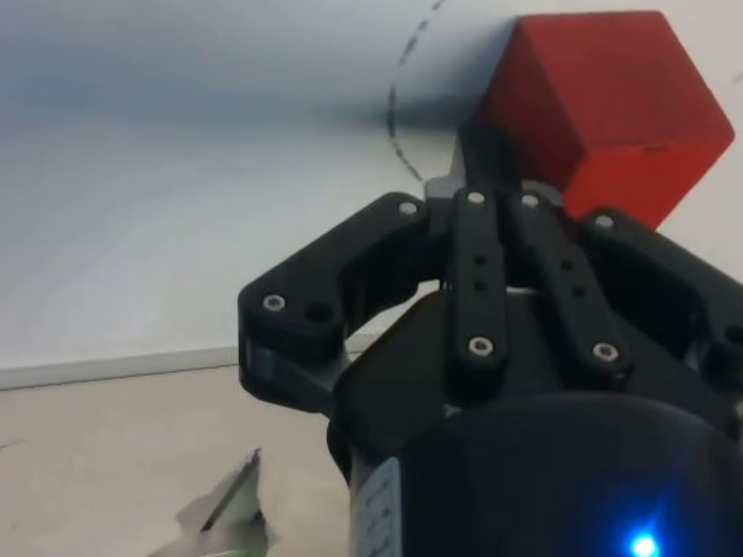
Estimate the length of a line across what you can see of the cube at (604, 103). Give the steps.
Actual span ≈ 7.0 cm
Endpoints: (516, 24), (694, 185)
Span in the image = √((694 - 516)² + (185 - 24)²) = 240 px
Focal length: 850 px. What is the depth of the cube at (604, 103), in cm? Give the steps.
Depth = focal length · actual span / span in the image = 850 · 7.0 / 240 = 24.8 cm
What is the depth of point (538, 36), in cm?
24.3
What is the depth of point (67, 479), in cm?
49.0
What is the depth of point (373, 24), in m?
0.236
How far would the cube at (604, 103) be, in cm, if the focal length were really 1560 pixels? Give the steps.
Depth = focal length · actual span / span in the image = 1560 · 7.0 / 240 = 45.5 cm
